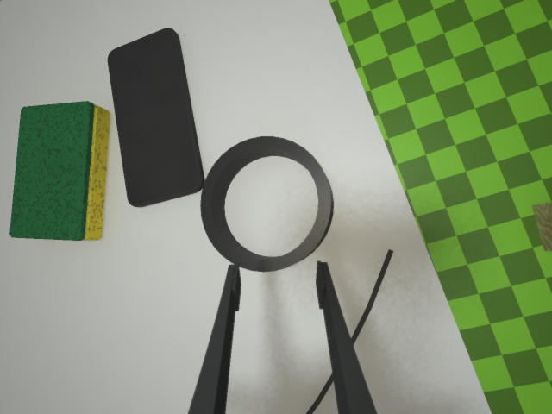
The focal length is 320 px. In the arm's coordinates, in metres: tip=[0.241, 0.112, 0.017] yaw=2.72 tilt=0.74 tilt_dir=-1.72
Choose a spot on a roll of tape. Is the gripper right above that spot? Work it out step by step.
Roll of tape: pixel (222, 183)
Where the gripper would land if lowered vertically: (304, 259)
Gap right in the picture ≈ -0.057 m
Gap up in the picture ≈ 0.058 m
Picture right, in the arm's axes = (cos(yaw), sin(yaw)) = (cos(2.72), sin(2.72)) = (-0.912, 0.409)
Picture up, in the arm's axes = (-sin(yaw), cos(yaw)) = (-0.409, -0.912)
Move = gap right × picture right + gap up × picture up = -0.057 × (-0.912, 0.409) + 0.058 × (-0.409, -0.912) = (0.028, -0.076) m
Target = tip + move = (0.241, 0.112) + (0.028, -0.076) = (0.269, 0.036) m
Distance to move = √(0.028² + (-0.076)²) = 0.081 m
Lined up (within 0.02 m)? 0.081 ≥ 0.02, so no
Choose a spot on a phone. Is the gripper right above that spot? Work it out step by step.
Phone: pixel (154, 120)
Where the gripper would land if lowered vertically: (304, 259)
Gap right in the picture ≈ -0.119 m
Gap up in the picture ≈ 0.116 m
Picture right, in the arm's axes = (cos(yaw), sin(yaw)) = (cos(2.72), sin(2.72)) = (-0.912, 0.409)
Picture up, in the arm's axes = (-sin(yaw), cos(yaw)) = (-0.409, -0.912)
Move = gap right × picture right + gap up × picture up = -0.119 × (-0.912, 0.409) + 0.116 × (-0.409, -0.912) = (0.061, -0.154) m
Target = tip + move = (0.241, 0.112) + (0.061, -0.154) = (0.302, -0.042) m
Distance to move = √(0.061² + (-0.154)²) = 0.166 m
Lined up (within 0.02 m)? 0.166 ≥ 0.02, so no
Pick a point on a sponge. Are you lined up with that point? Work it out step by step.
Sponge: pixel (60, 172)
Where the gripper would land if lowered vertically: (304, 259)
Gap right in the picture ≈ -0.195 m
Gap up in the picture ≈ 0.076 m
Picture right, in the arm's axes = (cos(yaw), sin(yaw)) = (cos(2.72), sin(2.72)) = (-0.912, 0.409)
Picture up, in the arm's axes = (-sin(yaw), cos(yaw)) = (-0.409, -0.912)
Move = gap right × picture right + gap up × picture up = -0.195 × (-0.912, 0.409) + 0.076 × (-0.409, -0.912) = (0.147, -0.149) m
Target = tip + move = (0.241, 0.112) + (0.147, -0.149) = (0.388, -0.037) m
Distance to move = √(0.147² + (-0.149)²) = 0.209 m
Lined up (within 0.02 m)? 0.209 ≥ 0.02, so no
